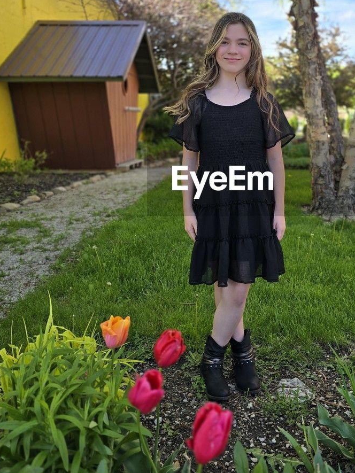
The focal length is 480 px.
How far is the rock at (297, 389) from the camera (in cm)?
208.4
